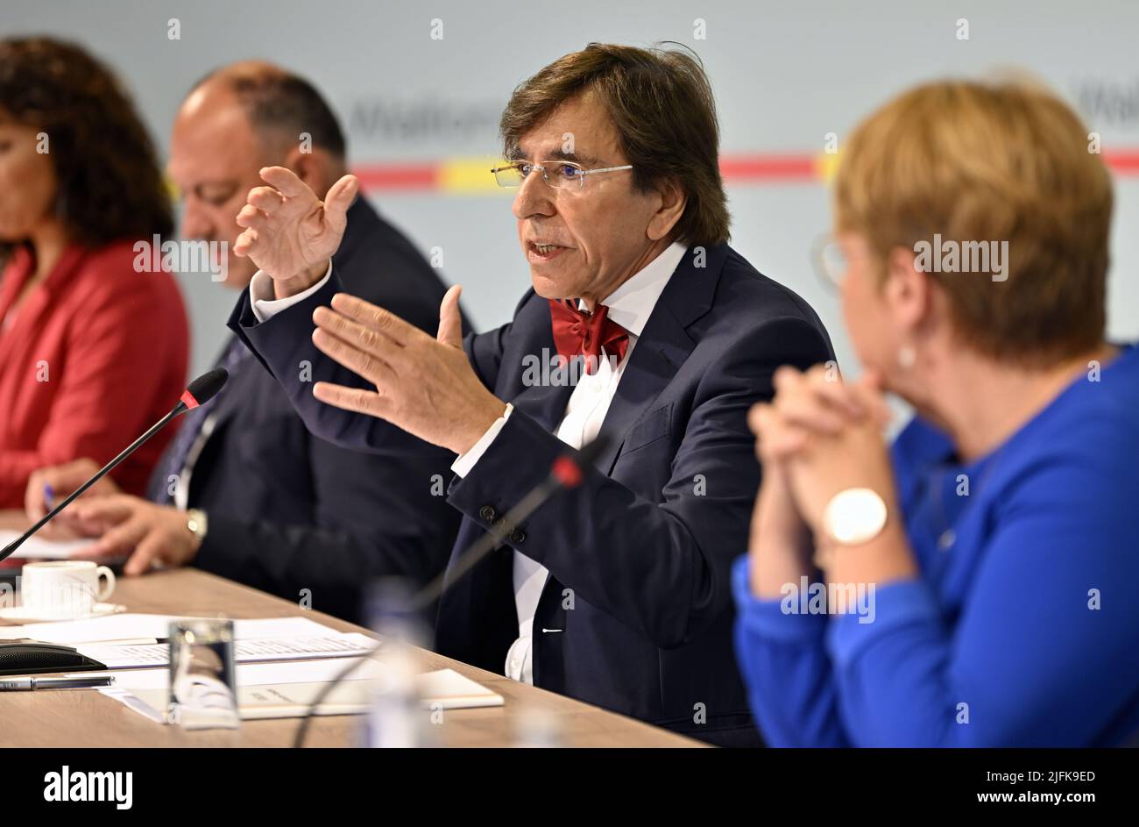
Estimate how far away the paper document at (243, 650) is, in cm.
516.6
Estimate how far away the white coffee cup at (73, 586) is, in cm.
537.0
